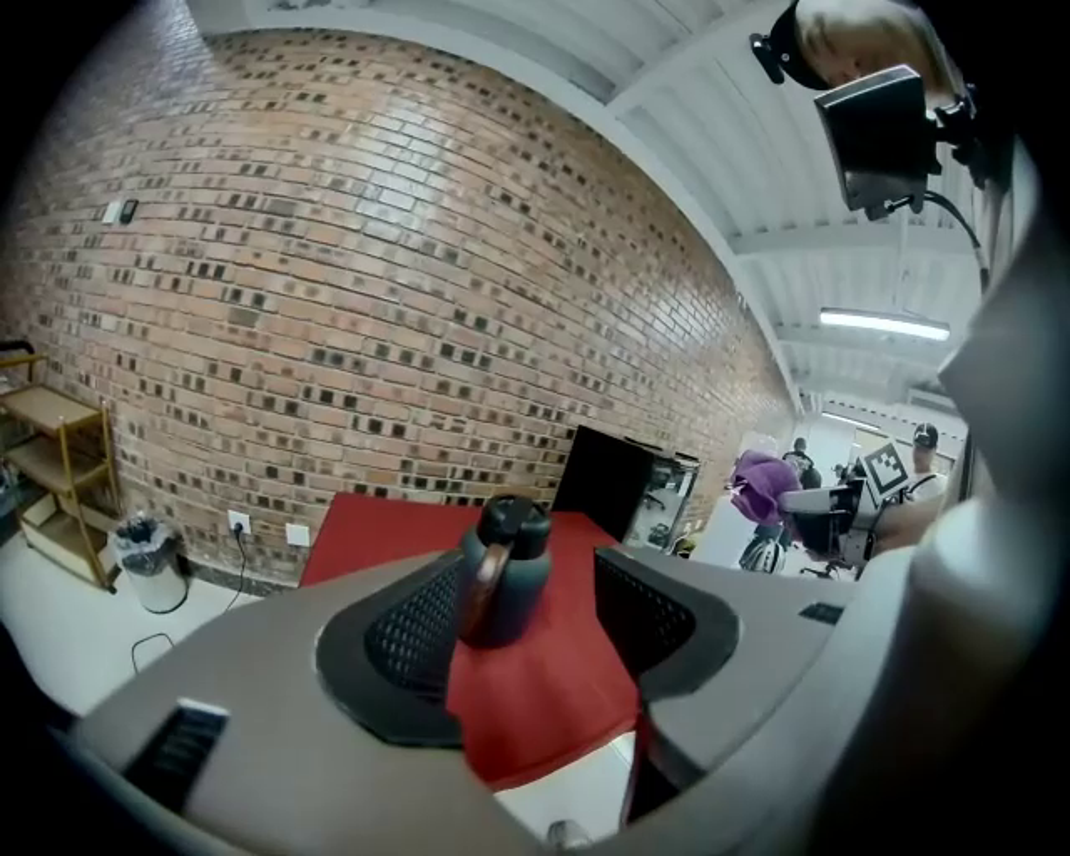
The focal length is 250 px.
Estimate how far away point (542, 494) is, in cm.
113.4
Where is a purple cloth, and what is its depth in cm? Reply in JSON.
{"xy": [753, 500], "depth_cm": 27.4}
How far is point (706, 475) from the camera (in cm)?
197.4
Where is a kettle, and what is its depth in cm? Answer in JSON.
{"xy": [495, 611], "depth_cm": 27.2}
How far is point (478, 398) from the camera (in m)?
0.898
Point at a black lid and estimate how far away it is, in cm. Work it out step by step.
Position in the image: (514, 522)
Edge pixels: (483, 515), (548, 537)
Apparent size = sqrt((548 - 483)^2 + (537 - 515)^2) = 69 px
Physical size ≈ 8.5 cm
Distance from the camera = focal length * physical size / apparent size = 250 * 8.5 / 69 = 30.8 cm
